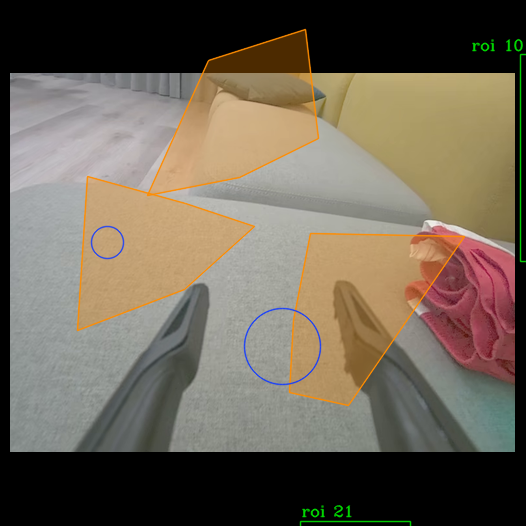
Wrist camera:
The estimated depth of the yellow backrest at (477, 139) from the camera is 681 millimetres.
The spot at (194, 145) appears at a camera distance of 2002 millimetres.
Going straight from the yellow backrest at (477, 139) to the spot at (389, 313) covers 618 millimetres.
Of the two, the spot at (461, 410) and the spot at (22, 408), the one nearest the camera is the spot at (22, 408).
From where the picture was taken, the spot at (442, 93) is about 820 millimetres away.
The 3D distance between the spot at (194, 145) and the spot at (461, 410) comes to 2048 millimetres.
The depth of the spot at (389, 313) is 289 millimetres.
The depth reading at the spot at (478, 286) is 232 millimetres.
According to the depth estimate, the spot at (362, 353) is 79 millimetres from the camera.
